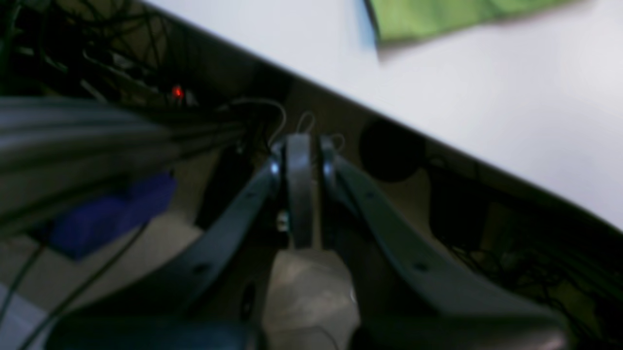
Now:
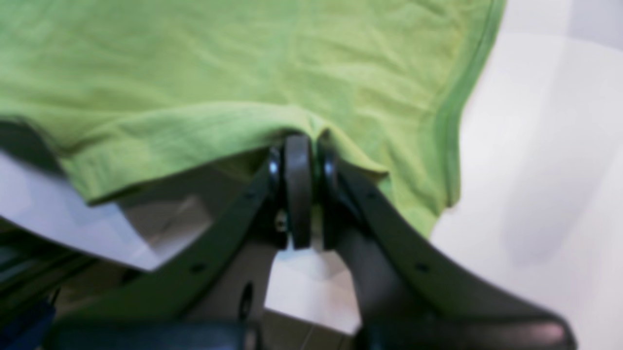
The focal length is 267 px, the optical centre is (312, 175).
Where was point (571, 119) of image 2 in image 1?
out of view
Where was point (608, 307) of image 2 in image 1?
out of view
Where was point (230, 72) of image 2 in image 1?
out of view
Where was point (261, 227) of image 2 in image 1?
on the gripper
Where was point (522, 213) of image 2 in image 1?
out of view
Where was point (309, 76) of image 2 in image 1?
out of view
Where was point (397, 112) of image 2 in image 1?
out of view
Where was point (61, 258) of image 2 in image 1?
[177, 133]
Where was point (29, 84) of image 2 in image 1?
out of view
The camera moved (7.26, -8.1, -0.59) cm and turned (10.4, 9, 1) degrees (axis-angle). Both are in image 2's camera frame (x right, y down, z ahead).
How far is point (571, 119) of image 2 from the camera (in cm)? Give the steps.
Match in image 1: out of view, so can't triangulate
Estimated depth: about 21.3 cm
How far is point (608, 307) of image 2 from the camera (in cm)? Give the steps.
Match in image 1: out of view, so can't triangulate
Estimated depth: about 23.1 cm
